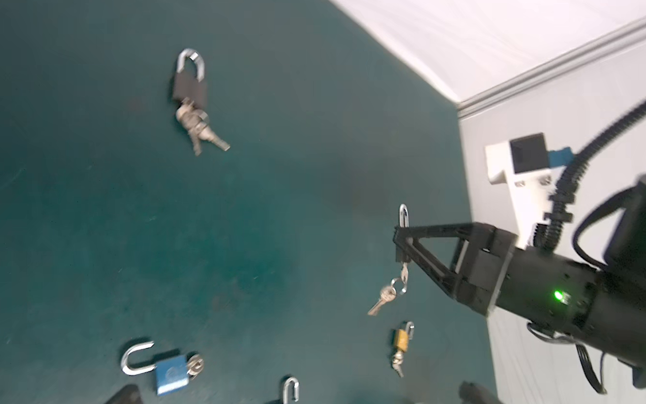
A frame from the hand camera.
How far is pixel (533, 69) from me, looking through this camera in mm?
773
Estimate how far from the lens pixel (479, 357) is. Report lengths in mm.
645
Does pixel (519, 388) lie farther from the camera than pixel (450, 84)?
No
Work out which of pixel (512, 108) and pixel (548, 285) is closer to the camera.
pixel (548, 285)
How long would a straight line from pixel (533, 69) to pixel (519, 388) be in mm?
644
